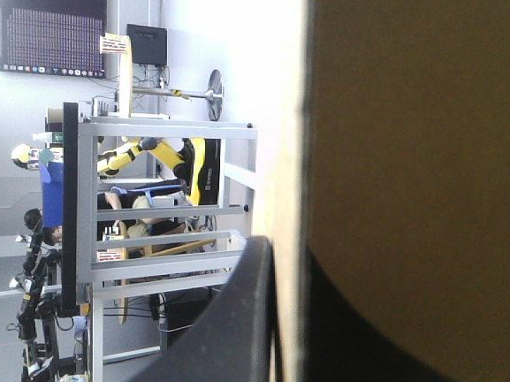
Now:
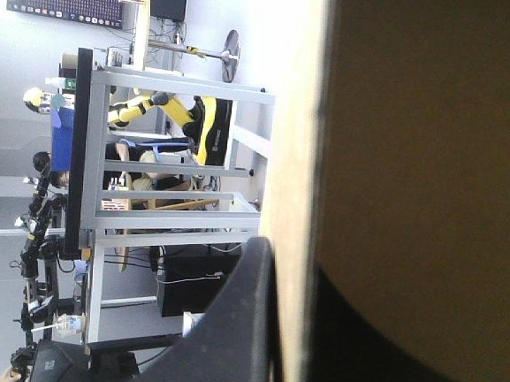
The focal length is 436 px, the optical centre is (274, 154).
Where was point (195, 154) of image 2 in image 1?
[188, 195]
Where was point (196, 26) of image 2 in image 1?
[179, 69]
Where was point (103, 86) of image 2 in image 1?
[91, 137]
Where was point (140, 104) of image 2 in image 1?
[128, 151]
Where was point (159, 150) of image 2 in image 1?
[152, 195]
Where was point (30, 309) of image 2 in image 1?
[30, 373]
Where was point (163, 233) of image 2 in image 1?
[162, 280]
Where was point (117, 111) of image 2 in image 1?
[106, 160]
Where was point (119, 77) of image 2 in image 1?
[106, 127]
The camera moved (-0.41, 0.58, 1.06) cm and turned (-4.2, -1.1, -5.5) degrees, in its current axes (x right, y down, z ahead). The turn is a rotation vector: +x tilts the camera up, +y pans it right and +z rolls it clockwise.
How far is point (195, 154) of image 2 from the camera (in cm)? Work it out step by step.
In image 1: (188, 195)
Lens distortion: small
Corrected for the turn = (188, 195) rotated by (4.2, 1.1, 5.5) degrees = (195, 155)
Disparity in y = 155 - 154 = 1 px, too small to triangulate
Estimated depth ≈ 367.3 cm
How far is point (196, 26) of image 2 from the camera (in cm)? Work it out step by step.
In image 1: (179, 69)
Lens distortion: small
Corrected for the turn = (179, 69) rotated by (4.2, 1.1, 5.5) degrees = (196, 27)
Disparity in y = 27 - 26 = 1 px, too small to triangulate
Estimated depth ≈ 469.7 cm
